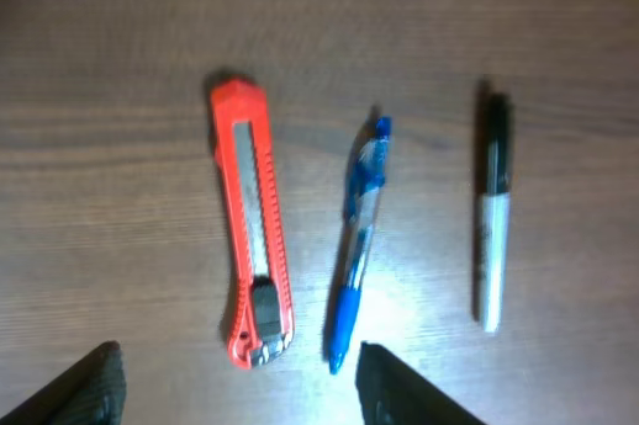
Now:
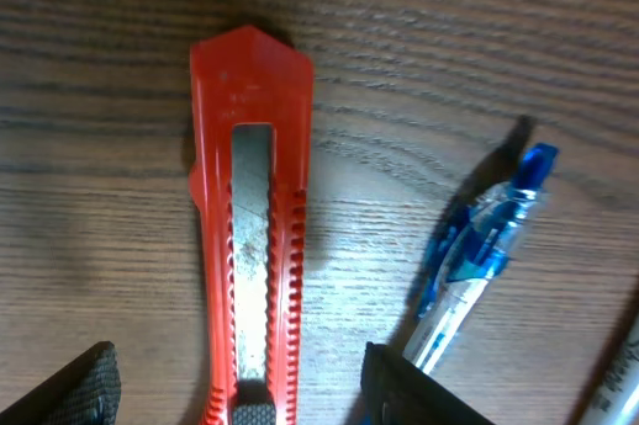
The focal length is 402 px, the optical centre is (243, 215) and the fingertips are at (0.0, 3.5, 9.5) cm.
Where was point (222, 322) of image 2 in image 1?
[239, 233]
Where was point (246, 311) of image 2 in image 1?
[251, 226]
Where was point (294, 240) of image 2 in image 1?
[270, 179]
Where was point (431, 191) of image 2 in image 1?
[337, 151]
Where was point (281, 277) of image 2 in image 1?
[267, 201]
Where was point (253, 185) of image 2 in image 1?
[246, 152]
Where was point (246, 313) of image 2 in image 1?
[252, 228]
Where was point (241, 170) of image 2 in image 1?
[239, 145]
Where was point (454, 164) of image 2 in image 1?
[345, 135]
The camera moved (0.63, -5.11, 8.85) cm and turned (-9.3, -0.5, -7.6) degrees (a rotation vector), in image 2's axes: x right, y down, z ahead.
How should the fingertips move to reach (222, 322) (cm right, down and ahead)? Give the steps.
In image 1: (239, 233)
Lens distortion: small
With the camera's turn undone = (239, 233) rotated by (9.3, 0.5, 7.6) degrees = (244, 167)
Disparity in y = 167 - 322 = -155 px
Pixels from centre = 167 - 215 = -48 px
Depth = (focal length × move down - pixels from centre × move ahead) / disparity = (402 × (-5.11) - (-48) × 8.85) / (-155) = (-2054.22 - (-424.8)) / (-155) = -1629.42 / (-155) = 10.5 cm
Right of the camera = (x - centre x) × depth / focal length = (222 - 243) × 10.5 / 402 = -0.5 cm
Down from the camera = (y - centre y) × depth / focal length = (322 - 215) × 10.5 / 402 = 2.8 cm
Offset = (right, down, depth) - fingertips = (-0.5, 2.8, 10.5) - (0.0, 3.5, 9.5) = (-0.5, -0.7, 1.0) cm
Would the fingertips close on that exact spot? maybe
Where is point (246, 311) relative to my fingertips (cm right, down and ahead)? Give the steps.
In image 1: (251, 226)
Lens distortion: small
With the camera's turn undone = (251, 226) rotated by (9.3, 0.5, 7.6) degrees = (257, 162)
Disparity in y = 162 - 311 = -149 px
Pixels from centre = 162 - 215 = -53 px
Depth = (focal length × move down - pixels from centre × move ahead) / disparity = (402 × (-5.11) - (-53) × 8.85) / (-149) = (-2054.22 - (-469.05)) / (-149) = -1585.17 / (-149) = 10.6 cm
Right of the camera = (x - centre x) × depth / focal length = (246 - 243) × 10.6 / 402 = 0.1 cm
Down from the camera = (y - centre y) × depth / focal length = (311 - 215) × 10.6 / 402 = 2.5 cm
Offset = (right, down, depth) - fingertips = (0.1, 2.5, 10.6) - (0.0, 3.5, 9.5) = (0.1, -1.0, 1.1) cm
Would the fingertips close on that exact spot? maybe
